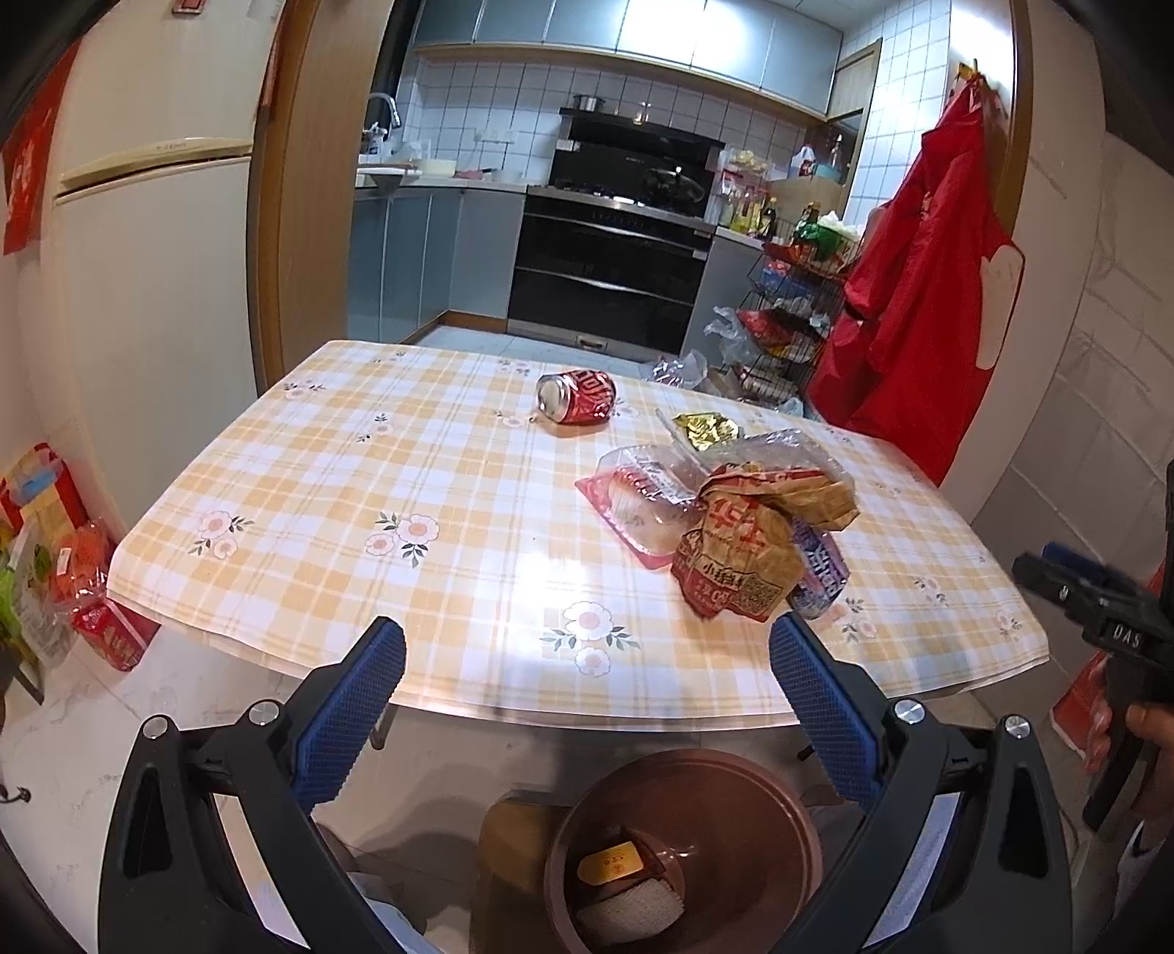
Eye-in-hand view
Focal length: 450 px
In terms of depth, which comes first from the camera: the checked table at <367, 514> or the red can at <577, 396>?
The checked table.
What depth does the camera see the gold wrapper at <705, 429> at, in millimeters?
618 millimeters.
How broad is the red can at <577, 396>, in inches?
4 inches.
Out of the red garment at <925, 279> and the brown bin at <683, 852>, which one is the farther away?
The red garment.
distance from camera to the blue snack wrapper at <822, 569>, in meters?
0.39 meters.
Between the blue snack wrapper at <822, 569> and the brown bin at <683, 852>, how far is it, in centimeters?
40 centimeters.
